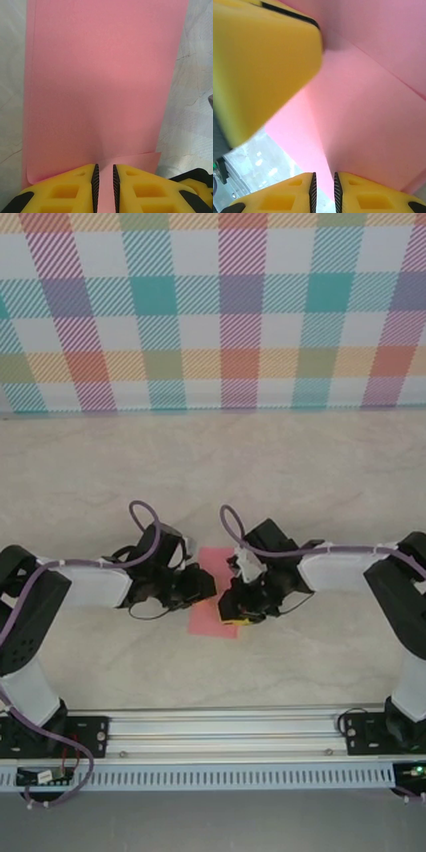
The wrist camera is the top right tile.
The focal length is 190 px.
Ranking the paper at x=387, y=103 and pixel x=315, y=99 by depth, the farther comes out as pixel x=315, y=99.
The actual distance between the paper at x=387, y=103 and pixel x=341, y=95 is close to 2 cm.
The distance from the camera to pixel x=274, y=186 is 7 cm.
Pixel x=341, y=95 lies at roughly 8 cm from the camera.
The camera is separated from pixel x=309, y=133 by 11 cm.
The 3D distance between pixel x=274, y=186 and pixel x=387, y=199 comes to 4 cm.
